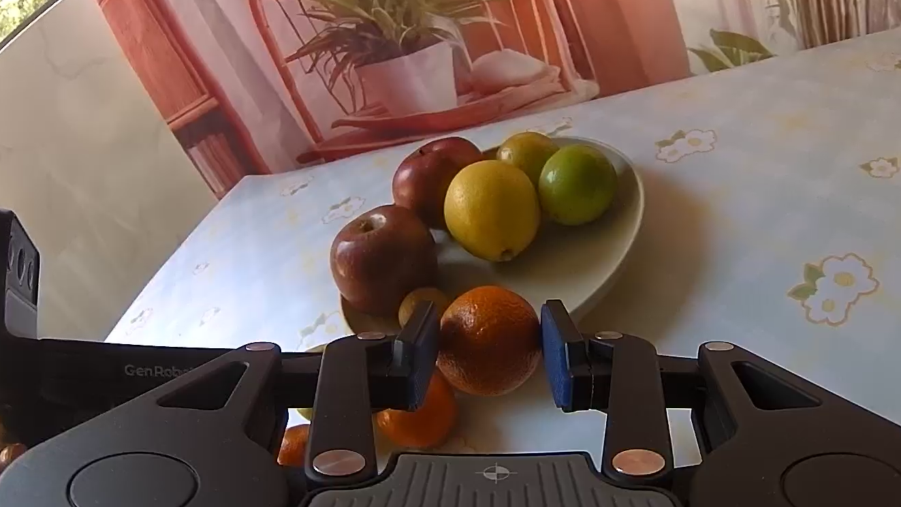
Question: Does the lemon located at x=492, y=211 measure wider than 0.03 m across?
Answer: Yep

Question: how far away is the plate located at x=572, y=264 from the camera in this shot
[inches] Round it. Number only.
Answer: 11

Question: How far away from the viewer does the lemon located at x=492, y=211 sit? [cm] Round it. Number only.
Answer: 28

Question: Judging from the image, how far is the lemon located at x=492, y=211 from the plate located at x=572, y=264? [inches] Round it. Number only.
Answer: 2

